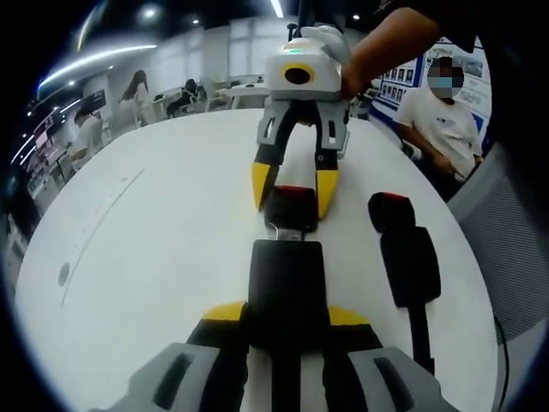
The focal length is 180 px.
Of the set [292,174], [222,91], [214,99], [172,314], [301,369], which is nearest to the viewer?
[301,369]

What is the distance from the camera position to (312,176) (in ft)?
0.850

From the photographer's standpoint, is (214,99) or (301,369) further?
(214,99)

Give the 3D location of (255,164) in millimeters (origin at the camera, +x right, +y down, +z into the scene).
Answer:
(-31, -63, 191)

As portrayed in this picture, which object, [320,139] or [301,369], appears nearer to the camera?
[301,369]

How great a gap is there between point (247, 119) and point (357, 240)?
1.590ft

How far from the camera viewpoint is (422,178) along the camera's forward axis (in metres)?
0.292

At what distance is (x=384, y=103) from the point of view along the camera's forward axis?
1.881 meters

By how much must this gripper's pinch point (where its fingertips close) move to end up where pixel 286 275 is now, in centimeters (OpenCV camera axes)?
(-0.1, -2.1, 0.6)

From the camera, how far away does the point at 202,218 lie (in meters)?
0.193

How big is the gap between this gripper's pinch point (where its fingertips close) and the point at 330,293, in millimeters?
43

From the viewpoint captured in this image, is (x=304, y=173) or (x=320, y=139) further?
(x=304, y=173)

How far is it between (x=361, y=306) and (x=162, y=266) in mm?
187

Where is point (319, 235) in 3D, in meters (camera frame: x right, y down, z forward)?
(0.037, 0.014, 0.183)

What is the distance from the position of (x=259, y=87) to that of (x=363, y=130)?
1723 mm

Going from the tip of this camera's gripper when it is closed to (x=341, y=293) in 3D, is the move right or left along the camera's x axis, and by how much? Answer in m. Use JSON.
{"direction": "right", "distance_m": 0.046}

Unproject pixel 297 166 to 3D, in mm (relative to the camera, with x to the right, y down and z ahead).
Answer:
(22, -89, 280)

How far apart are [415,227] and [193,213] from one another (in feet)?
0.826

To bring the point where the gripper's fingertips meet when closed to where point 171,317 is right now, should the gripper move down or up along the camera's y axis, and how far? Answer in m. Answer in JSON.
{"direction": "down", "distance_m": 0.020}

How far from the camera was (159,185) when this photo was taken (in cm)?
23.9

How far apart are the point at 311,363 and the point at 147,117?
4784 millimetres

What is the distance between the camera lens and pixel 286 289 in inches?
4.51

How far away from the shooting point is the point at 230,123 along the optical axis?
1.512ft

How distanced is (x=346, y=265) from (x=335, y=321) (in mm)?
78

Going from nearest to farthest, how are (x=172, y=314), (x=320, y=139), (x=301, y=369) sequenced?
(x=301, y=369) < (x=172, y=314) < (x=320, y=139)

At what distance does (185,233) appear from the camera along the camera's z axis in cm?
17.7

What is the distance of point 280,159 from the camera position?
7.90 inches
